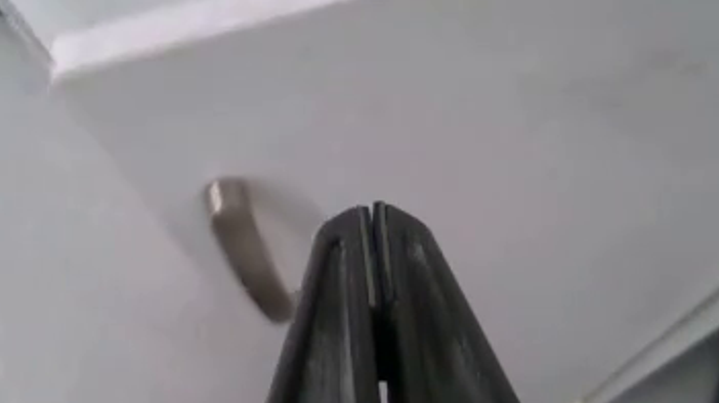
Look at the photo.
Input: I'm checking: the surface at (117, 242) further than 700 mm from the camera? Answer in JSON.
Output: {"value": true}
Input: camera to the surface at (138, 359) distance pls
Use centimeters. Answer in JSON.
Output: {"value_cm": 98.0}
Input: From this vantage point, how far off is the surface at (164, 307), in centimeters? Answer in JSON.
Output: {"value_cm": 99.6}
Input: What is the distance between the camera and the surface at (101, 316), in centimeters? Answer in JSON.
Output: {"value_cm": 100.1}
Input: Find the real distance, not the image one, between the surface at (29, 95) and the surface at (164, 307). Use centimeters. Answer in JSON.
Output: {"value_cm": 50.2}
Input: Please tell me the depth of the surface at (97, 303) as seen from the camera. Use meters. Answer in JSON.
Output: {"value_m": 1.009}
